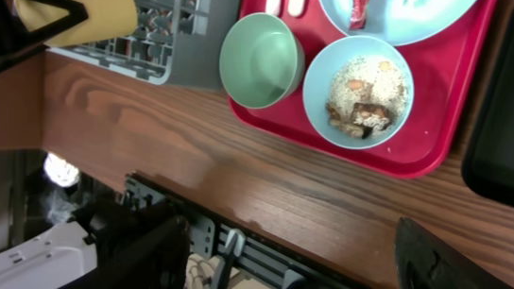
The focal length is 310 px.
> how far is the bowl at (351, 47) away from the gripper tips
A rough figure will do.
About 28 cm straight-line.
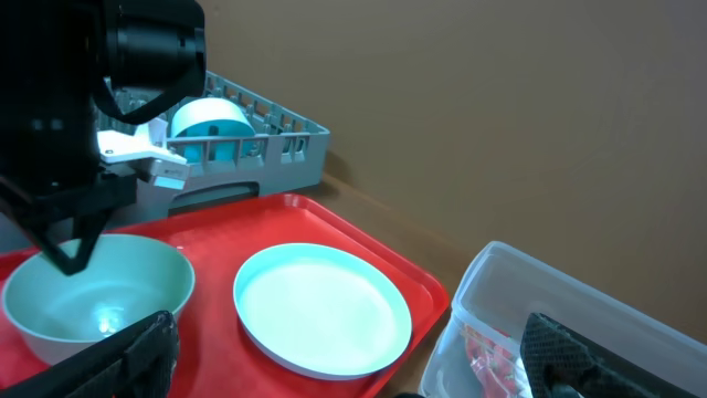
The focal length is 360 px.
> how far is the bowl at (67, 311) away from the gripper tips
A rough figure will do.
About 30 cm straight-line.
